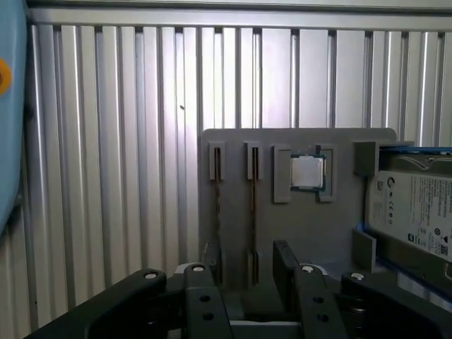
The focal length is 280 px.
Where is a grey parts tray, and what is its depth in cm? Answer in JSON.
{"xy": [316, 222], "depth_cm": 29.4}
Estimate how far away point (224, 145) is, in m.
0.271
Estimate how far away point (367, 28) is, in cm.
28.8
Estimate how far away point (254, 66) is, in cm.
28.6
